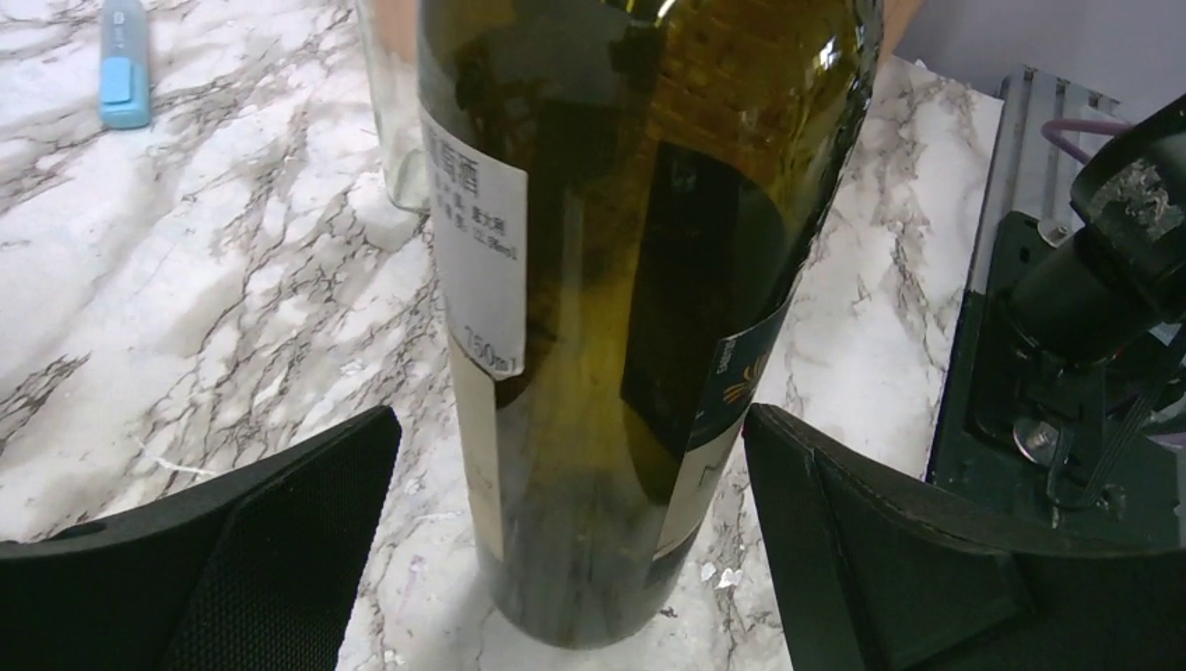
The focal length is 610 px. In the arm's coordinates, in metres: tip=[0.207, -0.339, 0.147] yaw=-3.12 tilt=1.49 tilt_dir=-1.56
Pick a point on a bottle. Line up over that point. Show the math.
Bottle: at (639, 122)
Where the gripper would land: (569, 419)
Error right in the picture ≈ 0.000 m
Error up in the picture ≈ -0.003 m
Picture right, in the arm's axes = (cos(yaw), sin(yaw)) = (cos(-3.12), sin(-3.12)) = (-1.000, -0.022)
Picture up, in the arm's axes = (-sin(yaw), cos(yaw)) = (0.022, -1.000)
Move = error right × picture right + error up × picture up = 0.000 × (-1.000, -0.022) + (-0.003) × (0.022, -1.000) = (0.000, 0.003) m
Goal = tip + move = (0.207, -0.339) + (0.000, 0.003) = (0.207, -0.336) m
Distance to move = √(0.000² + 0.003²) = 0.003 m
Lined up before the move (within 0.02 m)? 0.003 < 0.02, so yes
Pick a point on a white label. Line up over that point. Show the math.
White label: at (476, 185)
Where the gripper would land: (569, 419)
Error right in the picture ≈ -0.021 m
Error up in the picture ≈ 0.000 m
Picture right, in the arm's axes = (cos(yaw), sin(yaw)) = (cos(-3.12), sin(-3.12)) = (-1.000, -0.022)
Picture up, in the arm's axes = (-sin(yaw), cos(yaw)) = (0.022, -1.000)
Move = error right × picture right + error up × picture up = -0.021 × (-1.000, -0.022) + 0.000 × (0.022, -1.000) = (0.021, 0.000) m
Goal = tip + move = (0.207, -0.339) + (0.021, 0.000) = (0.228, -0.339) m
Distance to move = √(0.021² + 0.000²) = 0.021 m
Lined up before the move (within 0.02 m)? 0.021 ≥ 0.02, so no
